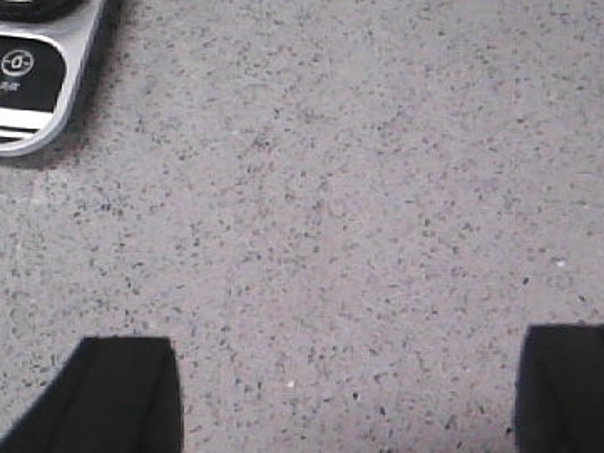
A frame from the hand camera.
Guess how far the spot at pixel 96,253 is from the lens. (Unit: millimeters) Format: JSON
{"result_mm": 307}
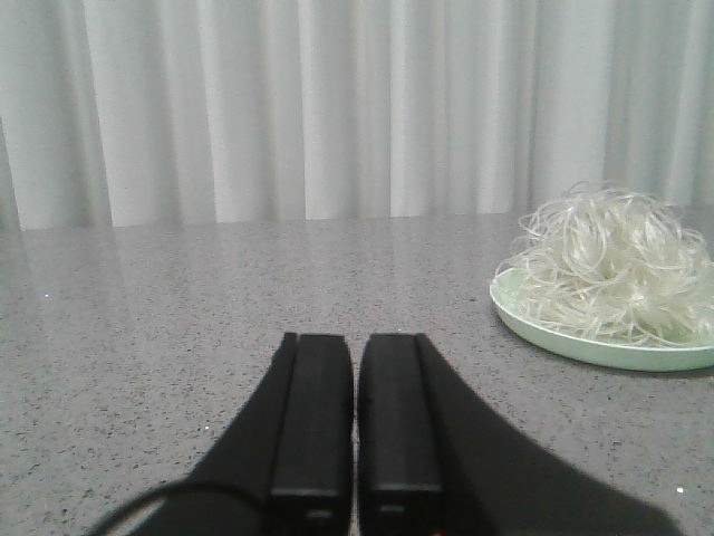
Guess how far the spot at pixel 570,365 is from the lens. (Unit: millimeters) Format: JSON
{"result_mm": 356}
